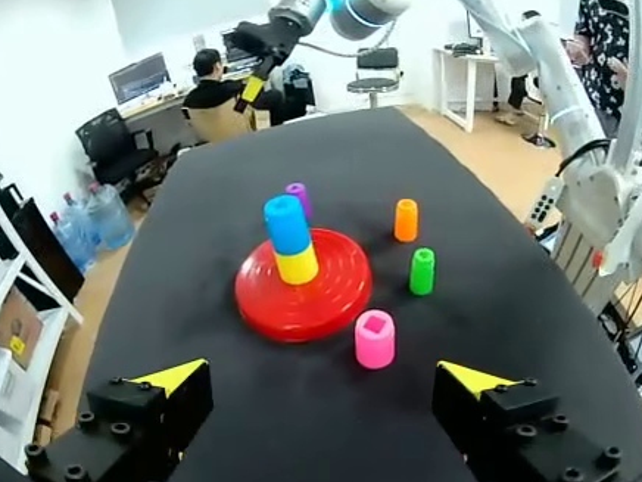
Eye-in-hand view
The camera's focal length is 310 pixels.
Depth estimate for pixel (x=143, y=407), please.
Looks like 0.061 m.

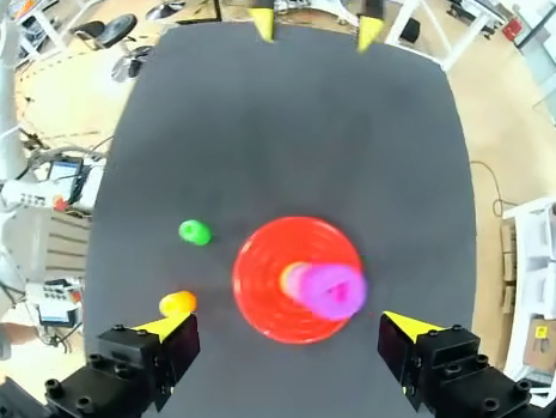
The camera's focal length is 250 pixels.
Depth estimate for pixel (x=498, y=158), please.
Looks like 1.161 m.

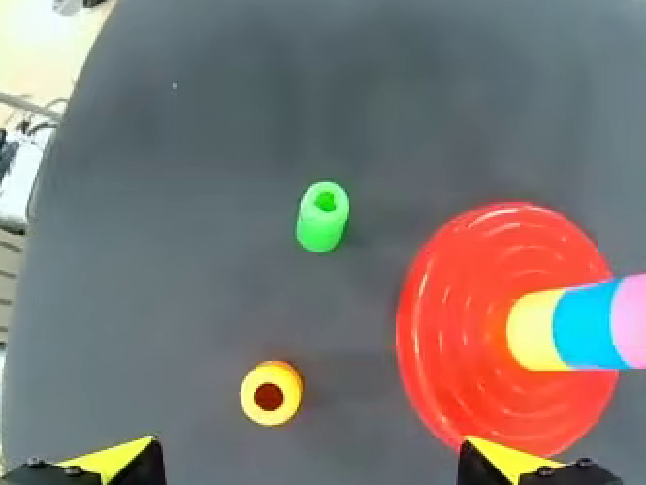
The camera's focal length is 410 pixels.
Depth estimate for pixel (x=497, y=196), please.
Looks like 0.266 m.

